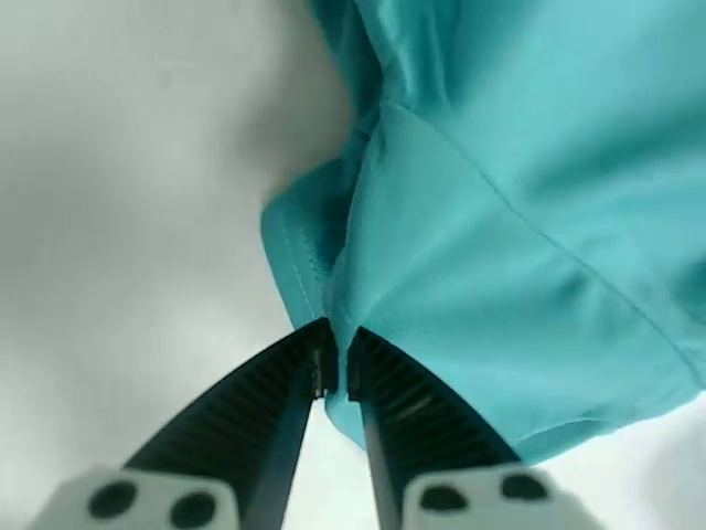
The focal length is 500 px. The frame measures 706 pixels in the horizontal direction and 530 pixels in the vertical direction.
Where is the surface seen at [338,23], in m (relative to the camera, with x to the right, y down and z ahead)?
(-0.008, -0.069, 0.142)

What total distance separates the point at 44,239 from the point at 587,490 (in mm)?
212

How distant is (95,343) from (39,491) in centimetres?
6.3

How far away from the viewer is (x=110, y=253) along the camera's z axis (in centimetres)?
15.6

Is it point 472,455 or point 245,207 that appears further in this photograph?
point 245,207

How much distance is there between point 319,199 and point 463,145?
0.047 m

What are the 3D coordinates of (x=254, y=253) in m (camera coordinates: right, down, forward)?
(-0.036, -0.004, 0.160)

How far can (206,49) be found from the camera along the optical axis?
14.3 cm

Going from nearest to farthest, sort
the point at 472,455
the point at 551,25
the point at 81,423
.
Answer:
the point at 472,455, the point at 551,25, the point at 81,423

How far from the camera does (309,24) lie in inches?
5.62

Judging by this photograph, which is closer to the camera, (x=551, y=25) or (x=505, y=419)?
(x=551, y=25)

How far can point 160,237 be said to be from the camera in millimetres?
156

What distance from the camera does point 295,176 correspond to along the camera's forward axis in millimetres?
154

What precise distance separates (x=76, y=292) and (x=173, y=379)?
42 millimetres

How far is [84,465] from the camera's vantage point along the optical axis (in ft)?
0.576

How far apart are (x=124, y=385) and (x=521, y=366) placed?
13.5 centimetres

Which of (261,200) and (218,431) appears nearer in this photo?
(218,431)

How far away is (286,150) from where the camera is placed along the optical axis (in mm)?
152

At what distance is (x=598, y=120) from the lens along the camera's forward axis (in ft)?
0.506

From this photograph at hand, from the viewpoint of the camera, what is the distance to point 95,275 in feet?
0.518

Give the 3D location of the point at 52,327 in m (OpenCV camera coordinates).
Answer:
(-0.101, 0.020, 0.161)

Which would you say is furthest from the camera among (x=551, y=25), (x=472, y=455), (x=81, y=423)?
(x=81, y=423)

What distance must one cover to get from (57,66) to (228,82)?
0.048 metres
